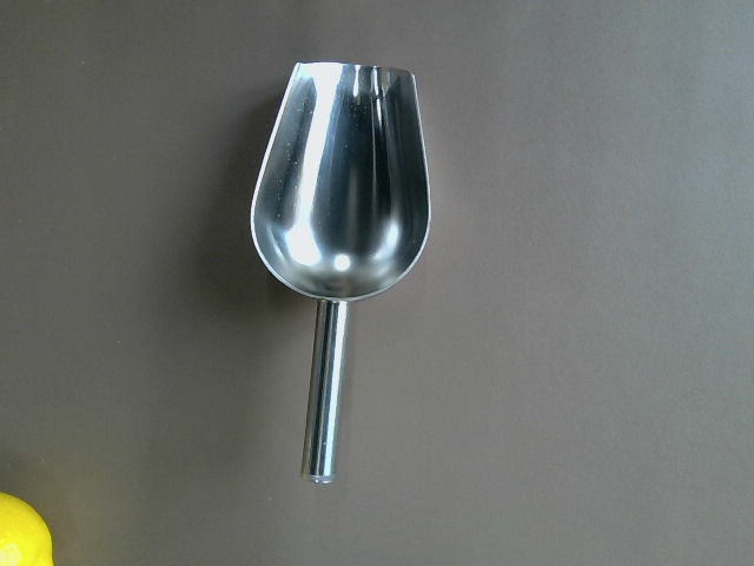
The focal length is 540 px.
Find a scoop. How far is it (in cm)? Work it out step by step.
Position in the image: (343, 223)
Opposite edges: (305, 474), (360, 65)
Apparent span = √((360 − 305)² + (474 − 65)²) = 413 px
Physical span ≈ 22.4 cm
Distance from the camera = focal length × physical span / apparent span = 540 × 22.4 / 413 = 29.3 cm
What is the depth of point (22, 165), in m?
0.341
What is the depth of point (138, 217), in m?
0.339
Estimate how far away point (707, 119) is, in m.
0.324
